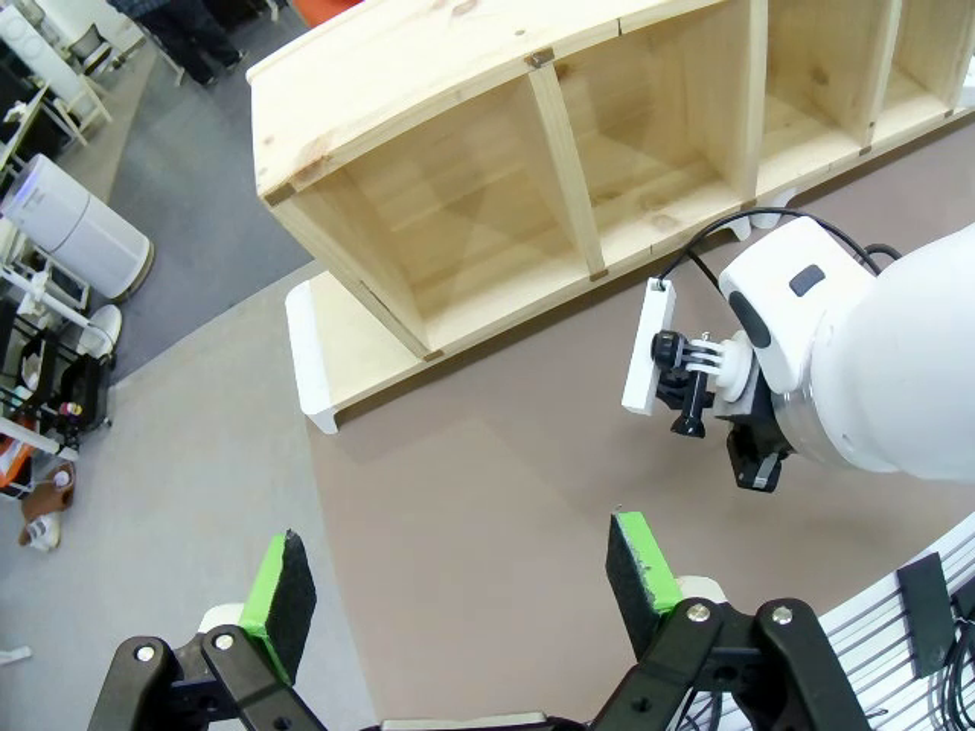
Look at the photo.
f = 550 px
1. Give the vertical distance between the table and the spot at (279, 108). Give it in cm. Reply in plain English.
Its height is 34.5 centimetres.
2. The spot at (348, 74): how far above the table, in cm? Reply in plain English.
Its height is 34.5 centimetres.
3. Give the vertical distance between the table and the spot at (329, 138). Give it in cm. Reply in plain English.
It's 34.4 centimetres up.
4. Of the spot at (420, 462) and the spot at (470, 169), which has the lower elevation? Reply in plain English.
It's the spot at (420, 462).
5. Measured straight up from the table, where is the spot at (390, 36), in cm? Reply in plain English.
It's 34.4 centimetres up.
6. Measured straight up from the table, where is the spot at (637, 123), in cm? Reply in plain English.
It's 7.5 centimetres up.
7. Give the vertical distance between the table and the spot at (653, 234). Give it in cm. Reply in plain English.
It's 6.9 centimetres up.
